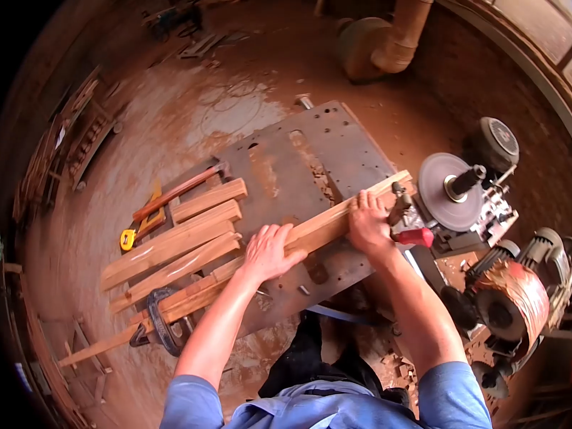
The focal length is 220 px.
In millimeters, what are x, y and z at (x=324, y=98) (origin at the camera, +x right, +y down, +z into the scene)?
(287, -960, 1615)

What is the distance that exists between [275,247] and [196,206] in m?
0.269

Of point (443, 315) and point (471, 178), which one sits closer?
point (443, 315)

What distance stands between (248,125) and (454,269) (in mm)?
1616

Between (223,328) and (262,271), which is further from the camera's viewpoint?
(262,271)

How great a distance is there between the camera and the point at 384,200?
0.480 m

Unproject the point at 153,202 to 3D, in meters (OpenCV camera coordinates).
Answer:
(-0.414, -0.039, 0.591)

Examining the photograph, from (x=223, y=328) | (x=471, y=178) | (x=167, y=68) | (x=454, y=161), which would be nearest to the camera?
(x=223, y=328)

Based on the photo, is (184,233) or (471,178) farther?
(184,233)

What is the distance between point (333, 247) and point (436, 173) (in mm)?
362

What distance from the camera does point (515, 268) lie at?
10.25 inches

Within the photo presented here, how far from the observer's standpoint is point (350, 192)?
54.3 centimetres

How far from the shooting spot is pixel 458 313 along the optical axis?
1.553ft

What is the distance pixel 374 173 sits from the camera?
21.84 inches

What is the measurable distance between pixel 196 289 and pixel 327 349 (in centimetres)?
94.9

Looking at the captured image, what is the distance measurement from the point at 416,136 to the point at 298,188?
1.474 meters

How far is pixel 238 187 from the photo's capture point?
563 mm

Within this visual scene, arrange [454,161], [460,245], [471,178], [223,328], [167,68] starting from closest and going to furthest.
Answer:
[223,328] < [471,178] < [454,161] < [460,245] < [167,68]

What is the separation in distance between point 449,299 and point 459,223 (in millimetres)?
249

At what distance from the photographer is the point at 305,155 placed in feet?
1.939

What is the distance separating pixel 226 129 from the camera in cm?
159.5

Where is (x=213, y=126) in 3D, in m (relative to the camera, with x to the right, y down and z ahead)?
(-0.610, -0.709, 1.629)

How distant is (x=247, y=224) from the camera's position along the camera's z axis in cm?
56.2
